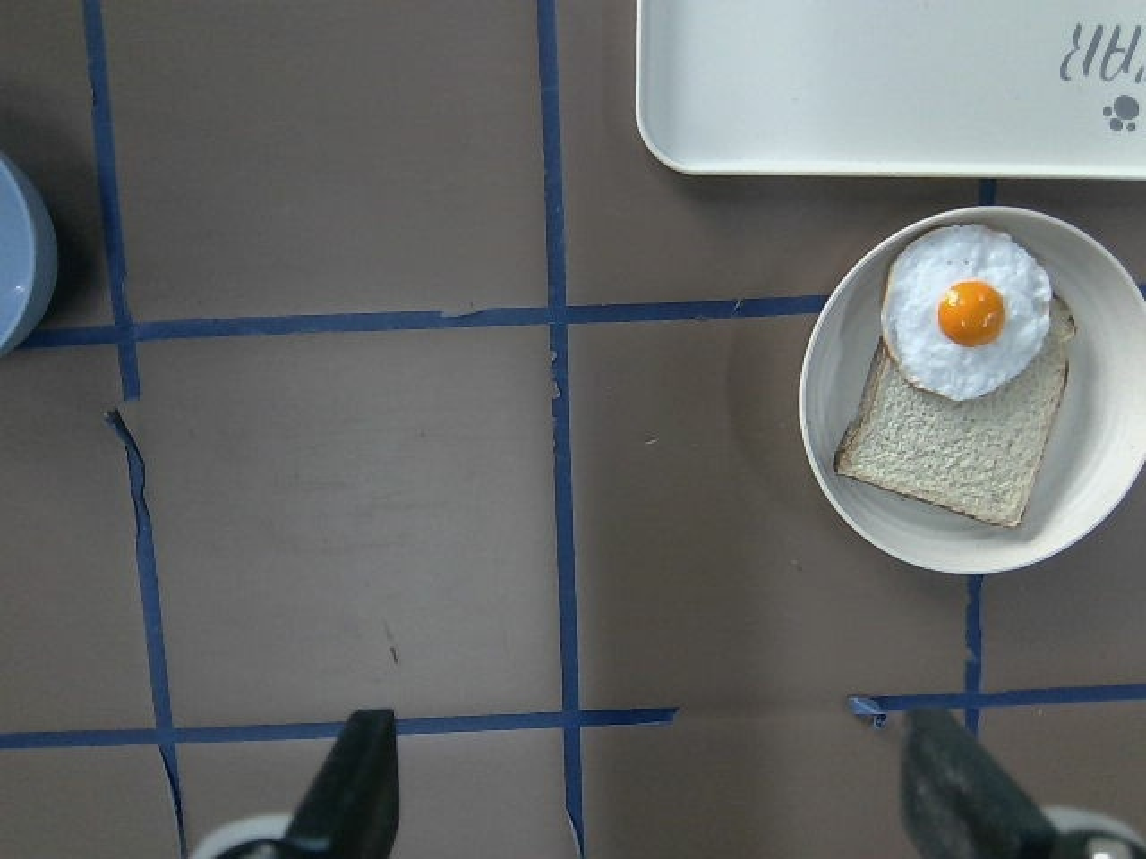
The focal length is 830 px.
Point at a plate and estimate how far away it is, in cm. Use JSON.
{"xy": [1096, 448], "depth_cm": 46.9}
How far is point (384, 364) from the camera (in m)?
0.47
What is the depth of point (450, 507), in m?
0.48
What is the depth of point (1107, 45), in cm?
45.0
